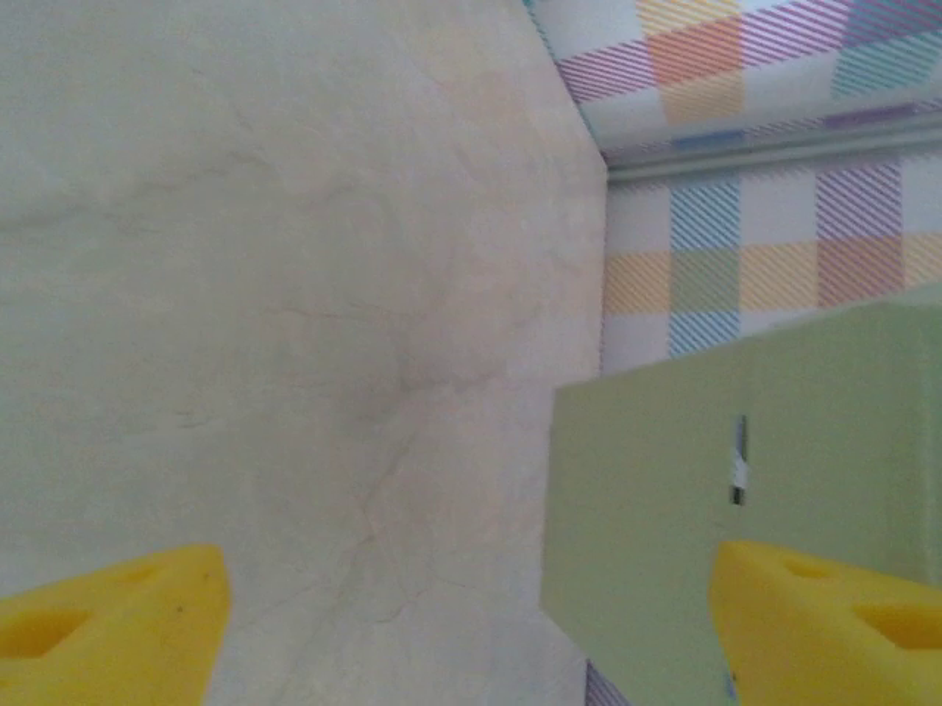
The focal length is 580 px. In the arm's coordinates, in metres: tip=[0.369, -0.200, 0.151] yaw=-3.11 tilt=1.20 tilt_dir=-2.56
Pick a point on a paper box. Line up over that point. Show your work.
Paper box: at (663, 486)
Going straight down, the gripper lands at: (0, 508)
Offset right in the picture: about 0.093 m
Offset up in the picture: about 0.000 m
Picture right, in the arm's axes = (cos(yaw), sin(yaw)) = (cos(-3.11), sin(-3.11)) = (-1.000, -0.032)
Picture up, in the arm's axes = (-sin(yaw), cos(yaw)) = (0.032, -1.000)
Move = offset right * picture right + offset up * picture up = 0.093 * (-1.000, -0.032) + 0.000 * (0.032, -1.000) = (-0.093, -0.003) m
Target = tip + move = (0.369, -0.200) + (-0.093, -0.003) = (0.276, -0.203) m
Distance to move = sqrt((-0.093)^2 + (-0.003)^2) = 0.093 m
Lined up to begin with (within 0.02 m)? 0.093 >= 0.02, so no
